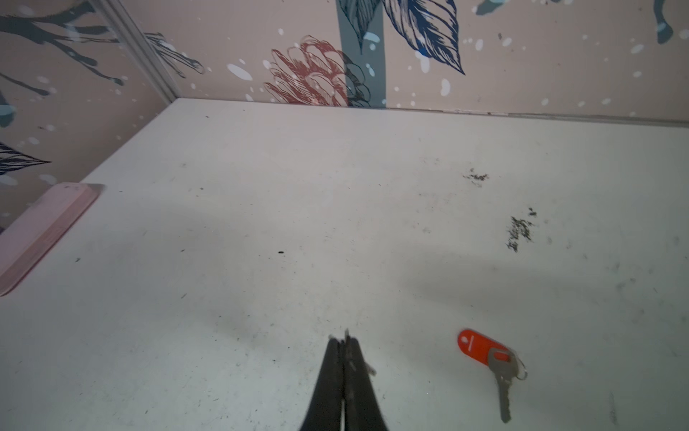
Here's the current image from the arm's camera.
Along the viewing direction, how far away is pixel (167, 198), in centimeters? 44.4 cm
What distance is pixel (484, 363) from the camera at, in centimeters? 22.8 cm
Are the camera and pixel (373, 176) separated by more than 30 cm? yes
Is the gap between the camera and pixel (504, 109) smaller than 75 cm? yes
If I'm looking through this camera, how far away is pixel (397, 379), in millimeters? 233 mm
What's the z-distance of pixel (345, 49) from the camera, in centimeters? 47.3 cm
